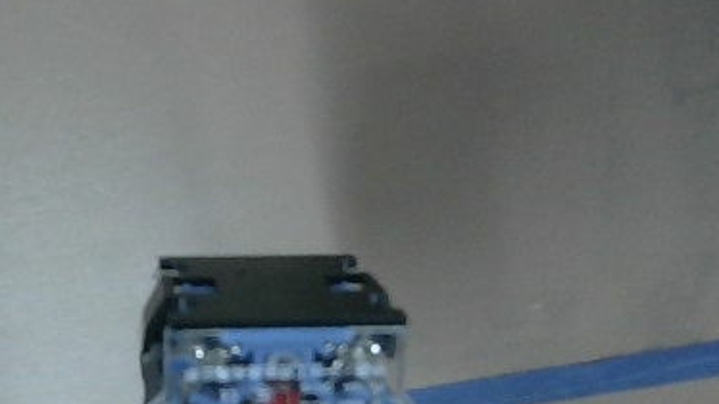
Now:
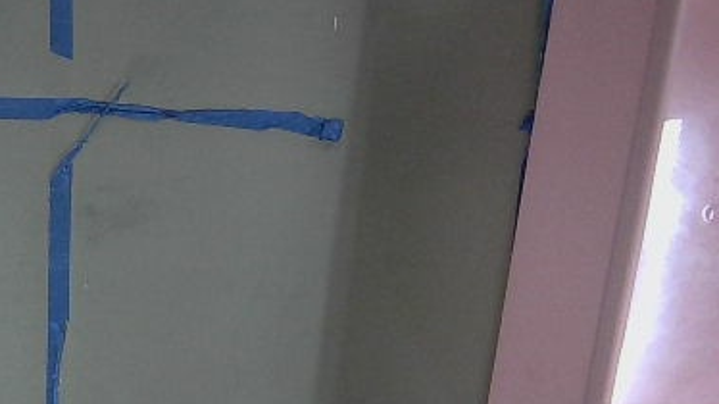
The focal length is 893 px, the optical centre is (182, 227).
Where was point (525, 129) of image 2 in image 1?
out of view
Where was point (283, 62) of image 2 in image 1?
out of view
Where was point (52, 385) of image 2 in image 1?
out of view
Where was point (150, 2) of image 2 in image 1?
out of view
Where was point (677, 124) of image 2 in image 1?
out of view
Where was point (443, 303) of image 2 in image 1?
out of view
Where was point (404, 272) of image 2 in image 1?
out of view
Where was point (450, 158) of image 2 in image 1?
out of view
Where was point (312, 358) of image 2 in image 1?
out of view
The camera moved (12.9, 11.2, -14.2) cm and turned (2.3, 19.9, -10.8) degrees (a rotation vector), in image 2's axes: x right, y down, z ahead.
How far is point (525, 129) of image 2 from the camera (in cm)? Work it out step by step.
In image 1: out of view, so can't triangulate
Depth ≈ 44.6 cm
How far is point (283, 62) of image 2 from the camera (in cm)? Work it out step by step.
In image 1: out of view, so can't triangulate
Depth ≈ 41.8 cm
